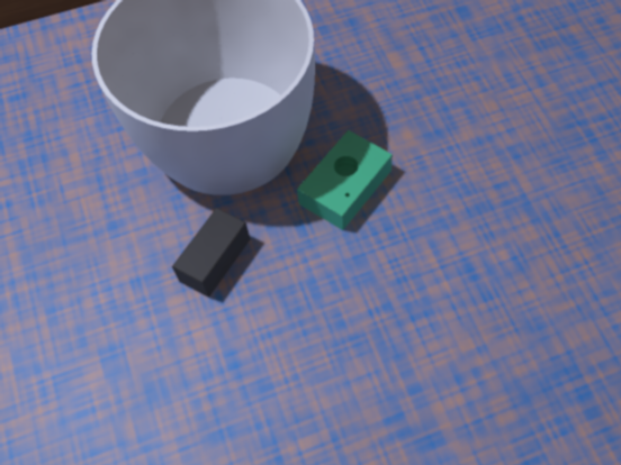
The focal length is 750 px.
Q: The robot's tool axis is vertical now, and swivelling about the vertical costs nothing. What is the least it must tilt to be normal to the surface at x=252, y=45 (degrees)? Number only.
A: 77
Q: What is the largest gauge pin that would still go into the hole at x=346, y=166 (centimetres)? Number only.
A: 2.1
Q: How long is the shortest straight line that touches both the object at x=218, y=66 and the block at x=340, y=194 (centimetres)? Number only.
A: 2.3
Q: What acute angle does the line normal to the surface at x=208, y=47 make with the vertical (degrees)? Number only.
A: 76
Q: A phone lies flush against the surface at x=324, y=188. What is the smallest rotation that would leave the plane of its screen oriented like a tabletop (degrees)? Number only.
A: 0
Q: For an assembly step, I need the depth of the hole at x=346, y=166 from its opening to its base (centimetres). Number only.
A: 1.3
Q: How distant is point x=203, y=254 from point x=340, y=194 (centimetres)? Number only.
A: 12.1
